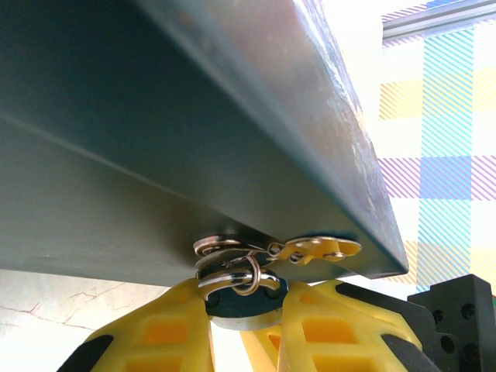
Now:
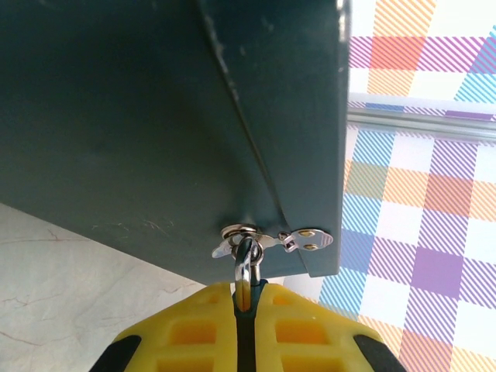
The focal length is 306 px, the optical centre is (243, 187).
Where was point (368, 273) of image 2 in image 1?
[473, 199]
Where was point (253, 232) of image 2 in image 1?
moved
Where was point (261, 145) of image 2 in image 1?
moved
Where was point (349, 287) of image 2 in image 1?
[451, 220]
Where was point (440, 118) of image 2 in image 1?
out of view
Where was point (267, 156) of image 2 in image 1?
moved
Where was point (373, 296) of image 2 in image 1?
[486, 223]
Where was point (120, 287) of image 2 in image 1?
hidden
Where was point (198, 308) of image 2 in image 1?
on the gripper
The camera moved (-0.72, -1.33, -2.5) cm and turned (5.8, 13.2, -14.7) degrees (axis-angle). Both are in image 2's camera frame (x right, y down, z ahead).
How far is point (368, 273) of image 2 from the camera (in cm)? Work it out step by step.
Same point in image 1: (473, 199)
Lens distortion: small
Corrected for the turn = (473, 199) rotated by (-5.8, -13.2, 14.7) degrees = (368, 270)
Shift in y = 270 - 273 = -3 px, too small to triangulate
Depth ≈ 67.6 cm
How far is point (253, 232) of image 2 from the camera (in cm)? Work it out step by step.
Same point in image 1: it moved, so can't triangulate
Depth ≈ 10.0 cm
